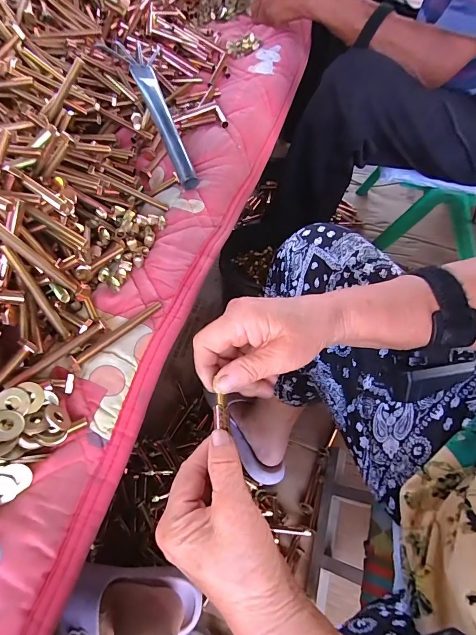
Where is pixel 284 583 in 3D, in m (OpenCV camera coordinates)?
(0.023, 0.148, 0.194)

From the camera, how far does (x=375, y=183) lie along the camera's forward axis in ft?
3.952

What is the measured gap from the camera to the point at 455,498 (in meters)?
0.301

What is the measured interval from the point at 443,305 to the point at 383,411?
0.150 meters

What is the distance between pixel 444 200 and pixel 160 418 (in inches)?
32.26

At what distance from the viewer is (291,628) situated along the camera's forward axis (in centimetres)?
18.1

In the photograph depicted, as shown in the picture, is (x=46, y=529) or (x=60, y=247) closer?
(x=46, y=529)

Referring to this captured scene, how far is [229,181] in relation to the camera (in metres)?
0.472

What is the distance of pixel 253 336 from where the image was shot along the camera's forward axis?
24.9 cm

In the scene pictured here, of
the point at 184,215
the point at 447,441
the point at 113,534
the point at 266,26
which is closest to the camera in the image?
the point at 447,441

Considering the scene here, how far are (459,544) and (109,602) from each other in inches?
16.62

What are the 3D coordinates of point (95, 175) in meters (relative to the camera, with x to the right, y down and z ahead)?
(-0.172, -0.168, 0.386)

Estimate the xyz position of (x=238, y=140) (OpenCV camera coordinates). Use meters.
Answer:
(-0.007, -0.261, 0.517)

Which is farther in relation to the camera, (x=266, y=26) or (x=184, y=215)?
(x=266, y=26)

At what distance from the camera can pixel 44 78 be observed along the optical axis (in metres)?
0.419

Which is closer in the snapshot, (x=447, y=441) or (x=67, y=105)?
(x=447, y=441)

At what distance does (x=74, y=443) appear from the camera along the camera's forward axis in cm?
26.1

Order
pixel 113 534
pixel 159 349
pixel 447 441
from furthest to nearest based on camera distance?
pixel 113 534, pixel 447 441, pixel 159 349

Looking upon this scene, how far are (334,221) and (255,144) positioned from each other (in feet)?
2.045

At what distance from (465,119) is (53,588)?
34.34 inches

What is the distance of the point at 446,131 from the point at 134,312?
645 millimetres

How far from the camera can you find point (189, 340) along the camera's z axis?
31.98 inches

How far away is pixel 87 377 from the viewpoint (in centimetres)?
29.0
